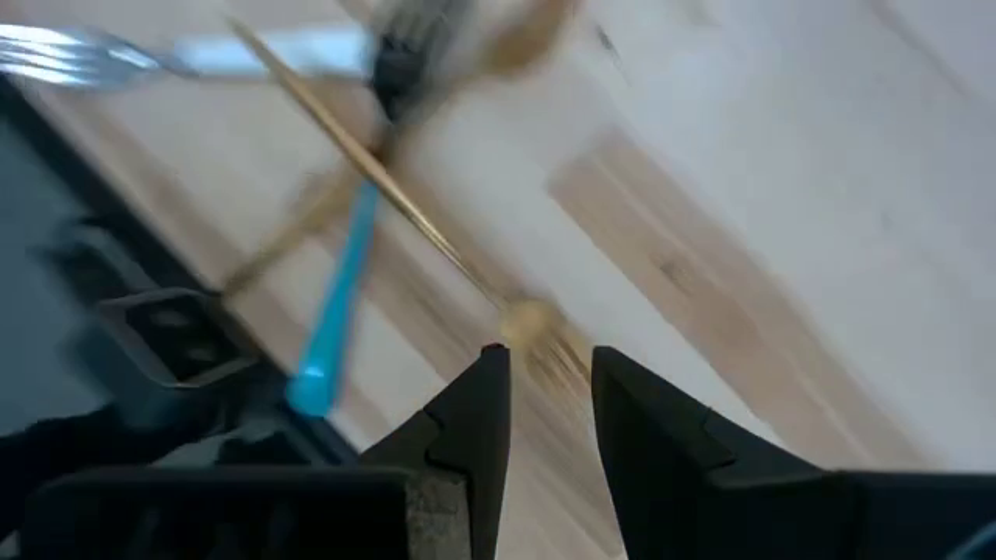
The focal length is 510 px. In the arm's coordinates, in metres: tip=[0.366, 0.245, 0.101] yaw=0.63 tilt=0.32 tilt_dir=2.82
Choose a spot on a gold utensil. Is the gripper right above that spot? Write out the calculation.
Gold utensil: at (529, 324)
Spot straight below the gripper: (580, 305)
Gap right in the image ≈ -0.020 m
Gap up in the image ≈ -0.007 m
Image right, in the arm's axes = (cos(yaw), sin(yaw)) = (cos(0.63), sin(0.63)) = (0.808, 0.589)
Image up, in the arm's axes = (-sin(yaw), cos(yaw)) = (-0.589, 0.808)
Move = gap right × image right + gap up × image up = -0.020 × (0.808, 0.589) + (-0.007) × (-0.589, 0.808) = (-0.012, -0.017) m
Target = tip + move = (0.366, 0.245) + (-0.012, -0.017) = (0.354, 0.228) m
Distance to move = √((-0.012)² + (-0.017)²) = 0.021 m
Lined up (within 0.02 m)? 0.021 ≥ 0.02, so no
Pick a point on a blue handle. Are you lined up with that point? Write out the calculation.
Blue handle: at (336, 311)
Spot straight below the gripper: (580, 305)
Gap right in the image ≈ -0.101 m
Gap up in the image ≈ -0.004 m
Image right, in the arm's axes = (cos(yaw), sin(yaw)) = (cos(0.63), sin(0.63)) = (0.808, 0.589)
Image up, in the arm's axes = (-sin(yaw), cos(yaw)) = (-0.589, 0.808)
Move = gap right × image right + gap up × image up = -0.101 × (0.808, 0.589) + (-0.004) × (-0.589, 0.808) = (-0.079, -0.063) m
Target = tip + move = (0.366, 0.245) + (-0.079, -0.063) = (0.287, 0.182) m
Distance to move = √((-0.079)² + (-0.063)²) = 0.101 m
Lined up (within 0.02 m)? 0.101 ≥ 0.02, so no
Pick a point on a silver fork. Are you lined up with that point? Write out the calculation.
Silver fork: at (94, 58)
Spot straight below the gripper: (580, 305)
Gap right in the image ≈ -0.213 m
Gap up in the image ≈ 0.106 m
Image right, in the arm's axes = (cos(yaw), sin(yaw)) = (cos(0.63), sin(0.63)) = (0.808, 0.589)
Image up, in the arm's axes = (-sin(yaw), cos(yaw)) = (-0.589, 0.808)
Move = gap right × image right + gap up × image up = -0.213 × (0.808, 0.589) + 0.106 × (-0.589, 0.808) = (-0.235, -0.040) m
Target = tip + move = (0.366, 0.245) + (-0.235, -0.040) = (0.131, 0.205) m
Distance to move = √((-0.235)² + (-0.040)²) = 0.238 m
Lined up (within 0.02 m)? 0.238 ≥ 0.02, so no
